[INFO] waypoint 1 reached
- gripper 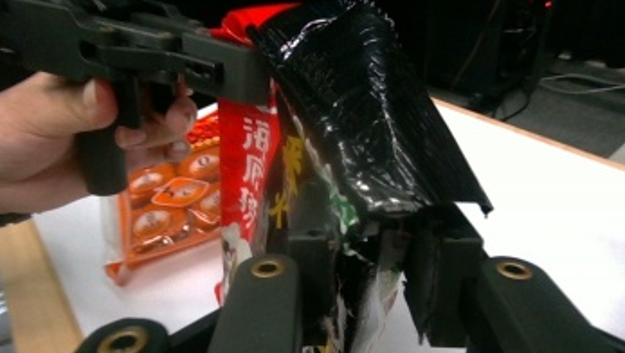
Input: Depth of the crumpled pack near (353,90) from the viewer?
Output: approximately 9.8 centimetres
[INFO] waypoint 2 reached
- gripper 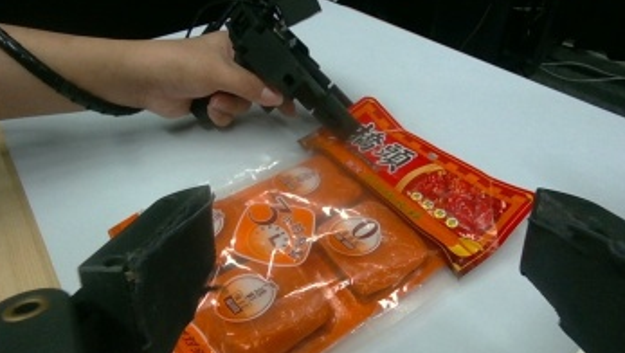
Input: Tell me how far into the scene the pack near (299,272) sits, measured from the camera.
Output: approximately 23.5 centimetres
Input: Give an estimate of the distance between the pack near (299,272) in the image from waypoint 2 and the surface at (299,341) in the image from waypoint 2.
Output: approximately 4.0 centimetres
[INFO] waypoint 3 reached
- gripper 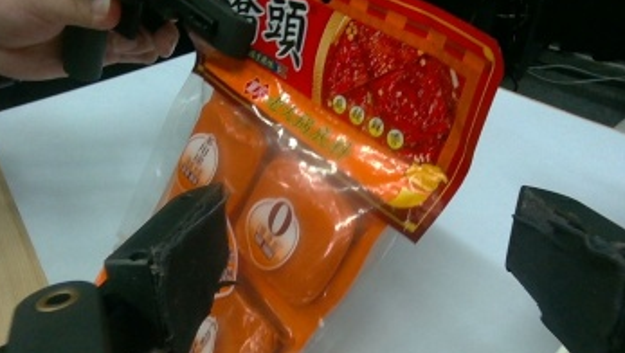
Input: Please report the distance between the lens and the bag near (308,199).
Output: approximately 18.5 centimetres
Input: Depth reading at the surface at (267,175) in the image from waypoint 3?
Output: approximately 20.2 centimetres
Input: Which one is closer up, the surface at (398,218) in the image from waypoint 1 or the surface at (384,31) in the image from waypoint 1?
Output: the surface at (398,218) in the image from waypoint 1
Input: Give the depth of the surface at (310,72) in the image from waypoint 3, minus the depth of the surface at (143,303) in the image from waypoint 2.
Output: 13.5 centimetres
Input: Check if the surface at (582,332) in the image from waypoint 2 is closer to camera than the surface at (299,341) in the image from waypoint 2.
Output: yes
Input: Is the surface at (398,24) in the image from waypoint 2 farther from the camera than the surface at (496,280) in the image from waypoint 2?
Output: yes
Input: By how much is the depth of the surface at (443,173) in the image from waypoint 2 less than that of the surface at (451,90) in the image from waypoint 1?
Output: 139.8 centimetres
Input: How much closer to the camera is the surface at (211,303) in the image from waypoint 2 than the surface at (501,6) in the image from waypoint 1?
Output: 116.6 centimetres
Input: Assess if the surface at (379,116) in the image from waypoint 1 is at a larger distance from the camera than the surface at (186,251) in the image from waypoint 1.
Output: no
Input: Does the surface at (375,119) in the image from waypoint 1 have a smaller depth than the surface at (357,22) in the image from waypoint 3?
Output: yes
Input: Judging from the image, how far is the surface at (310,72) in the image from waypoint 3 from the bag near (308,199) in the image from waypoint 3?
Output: approximately 6.5 centimetres
